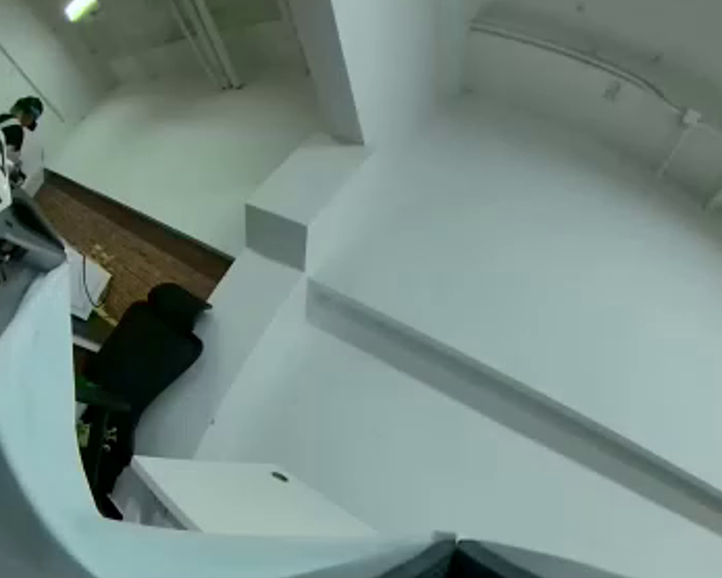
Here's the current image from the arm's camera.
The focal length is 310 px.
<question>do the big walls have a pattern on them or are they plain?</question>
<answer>the big walls are plain white with no pattern.</answer>
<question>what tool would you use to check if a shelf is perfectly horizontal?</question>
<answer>a spirit level</answer>
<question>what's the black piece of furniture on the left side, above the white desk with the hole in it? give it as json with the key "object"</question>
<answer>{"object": "office chair"}</answer>
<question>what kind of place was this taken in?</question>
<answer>it looks like an indoor room with white walls and some office-style furniture.</answer>
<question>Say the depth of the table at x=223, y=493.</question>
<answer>roughly 68 cm</answer>
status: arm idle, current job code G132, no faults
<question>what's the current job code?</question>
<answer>it's G132</answer>
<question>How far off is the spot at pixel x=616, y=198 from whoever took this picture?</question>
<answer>roughly 132 cm</answer>
